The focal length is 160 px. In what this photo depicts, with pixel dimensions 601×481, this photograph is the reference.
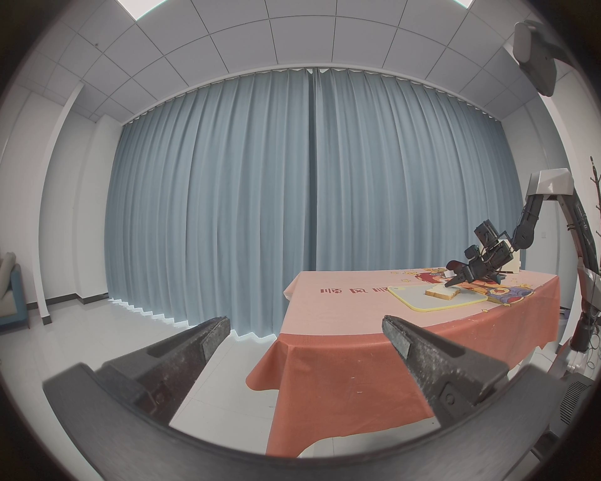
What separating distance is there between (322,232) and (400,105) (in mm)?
1634

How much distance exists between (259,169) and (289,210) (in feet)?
1.455

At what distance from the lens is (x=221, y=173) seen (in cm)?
134.0

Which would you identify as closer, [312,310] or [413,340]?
[413,340]

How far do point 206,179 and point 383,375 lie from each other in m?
1.735

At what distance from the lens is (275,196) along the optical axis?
1310 millimetres

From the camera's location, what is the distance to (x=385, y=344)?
0.666ft

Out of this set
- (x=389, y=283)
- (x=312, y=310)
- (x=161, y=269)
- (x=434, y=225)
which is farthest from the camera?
(x=161, y=269)

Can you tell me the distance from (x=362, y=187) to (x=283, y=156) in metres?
0.714

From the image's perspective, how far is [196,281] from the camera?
4.500 ft

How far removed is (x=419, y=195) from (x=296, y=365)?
1616 millimetres

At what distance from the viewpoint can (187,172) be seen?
4.495ft

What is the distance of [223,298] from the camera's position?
136.7 centimetres

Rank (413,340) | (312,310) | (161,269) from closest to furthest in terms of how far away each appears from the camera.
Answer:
(413,340)
(312,310)
(161,269)

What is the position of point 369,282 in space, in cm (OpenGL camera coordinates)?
(25.6, -16.0, -56.3)

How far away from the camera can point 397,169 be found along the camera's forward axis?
125.5 centimetres

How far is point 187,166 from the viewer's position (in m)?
1.372

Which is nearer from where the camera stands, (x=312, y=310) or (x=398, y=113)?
(x=312, y=310)

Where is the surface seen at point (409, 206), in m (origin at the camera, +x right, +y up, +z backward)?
(0.946, 0.282, -1.234)

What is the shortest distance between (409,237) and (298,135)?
1.318 metres

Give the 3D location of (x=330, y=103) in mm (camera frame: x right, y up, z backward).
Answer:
(299, 1320, -1288)

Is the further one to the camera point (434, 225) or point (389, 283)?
point (434, 225)

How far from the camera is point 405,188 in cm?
124.8
